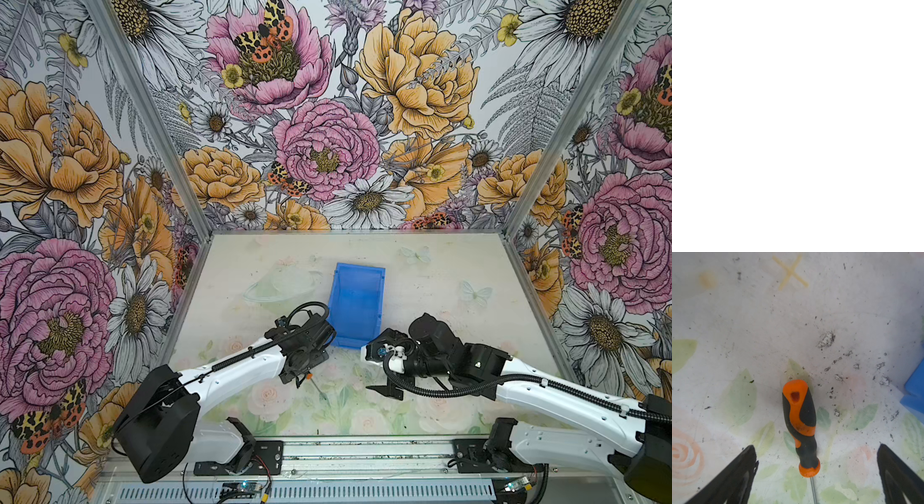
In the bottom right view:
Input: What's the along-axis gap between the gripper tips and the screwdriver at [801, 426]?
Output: Still 0.7 in.
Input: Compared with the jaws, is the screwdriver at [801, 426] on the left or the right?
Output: I'm going with left.
